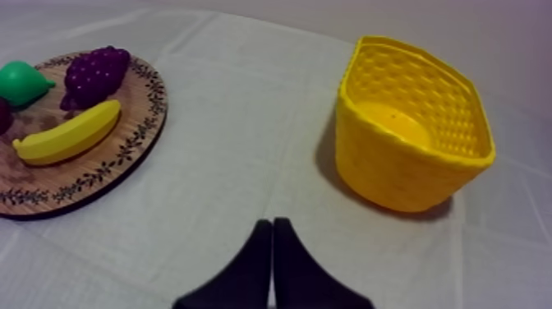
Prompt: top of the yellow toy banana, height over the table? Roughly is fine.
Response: about 34mm

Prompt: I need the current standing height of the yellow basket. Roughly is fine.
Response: about 104mm

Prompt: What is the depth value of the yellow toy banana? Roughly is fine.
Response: about 294mm

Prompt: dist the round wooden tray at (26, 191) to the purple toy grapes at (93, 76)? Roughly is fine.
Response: about 163mm

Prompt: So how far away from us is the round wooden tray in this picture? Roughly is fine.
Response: about 254mm

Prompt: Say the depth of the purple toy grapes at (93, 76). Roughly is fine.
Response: about 336mm

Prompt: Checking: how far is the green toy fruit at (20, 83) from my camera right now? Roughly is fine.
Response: about 311mm

